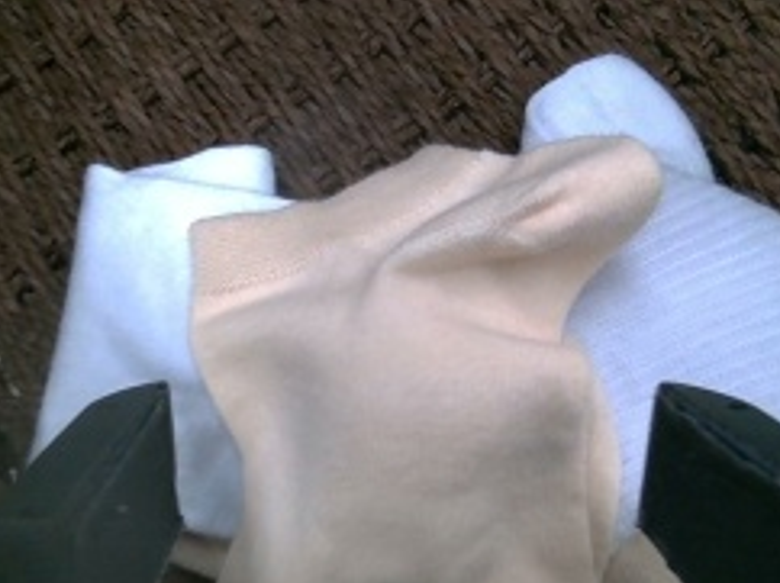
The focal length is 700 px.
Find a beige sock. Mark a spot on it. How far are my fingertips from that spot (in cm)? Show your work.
Where the fingertips would meet: pixel (402, 436), depth: about 11.2 cm
Beige sock: pixel (407, 391), depth: about 12.6 cm
Forward = object depth - fingertip depth = 12.6 - 11.2 = 1.4 cm
Right of the fingertips: about 0.2 cm
Down from the fingertips: about -0.7 cm
Distance = sqrt(forward^2 + right^2 + down^2) = sqrt(1.4^2 + 0.2^2 + (-0.7)^2) = 1.6 cm
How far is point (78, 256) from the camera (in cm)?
15.9
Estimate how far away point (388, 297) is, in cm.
12.8
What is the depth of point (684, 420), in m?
0.088
